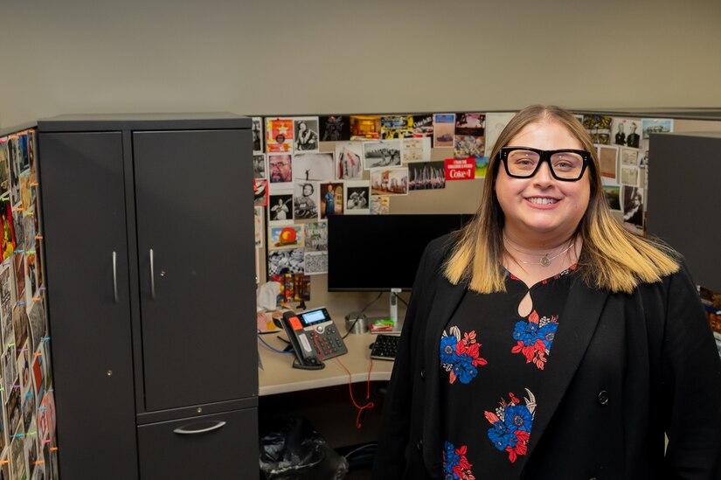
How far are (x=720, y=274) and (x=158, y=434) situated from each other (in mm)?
1710

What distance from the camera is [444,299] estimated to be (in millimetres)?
1633

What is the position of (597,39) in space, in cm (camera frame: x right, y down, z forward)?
(105, -89, 348)

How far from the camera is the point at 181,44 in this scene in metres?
2.93

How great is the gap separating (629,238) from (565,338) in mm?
266

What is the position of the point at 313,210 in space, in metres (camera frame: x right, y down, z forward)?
(-0.19, -0.12, 3.16)

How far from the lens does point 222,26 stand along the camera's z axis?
9.74 feet

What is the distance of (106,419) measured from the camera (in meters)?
2.42

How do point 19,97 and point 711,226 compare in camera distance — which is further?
point 19,97

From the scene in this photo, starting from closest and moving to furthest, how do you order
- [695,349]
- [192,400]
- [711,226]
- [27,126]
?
[695,349], [711,226], [27,126], [192,400]

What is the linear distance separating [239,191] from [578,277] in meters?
1.22

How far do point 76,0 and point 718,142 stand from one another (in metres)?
2.19

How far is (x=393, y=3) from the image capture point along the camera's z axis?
125 inches

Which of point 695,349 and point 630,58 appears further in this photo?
point 630,58

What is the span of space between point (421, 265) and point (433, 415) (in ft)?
1.13

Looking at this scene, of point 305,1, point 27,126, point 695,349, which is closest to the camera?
point 695,349

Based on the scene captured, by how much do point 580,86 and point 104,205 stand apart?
2.19m

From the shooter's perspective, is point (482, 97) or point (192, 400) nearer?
point (192, 400)

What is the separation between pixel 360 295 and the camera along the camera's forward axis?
3.31 m

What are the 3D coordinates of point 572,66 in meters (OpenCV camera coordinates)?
(0.94, -0.77, 3.47)

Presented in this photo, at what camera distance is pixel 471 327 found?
1.56 m

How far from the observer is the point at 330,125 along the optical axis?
3.13m

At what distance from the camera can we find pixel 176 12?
9.54ft
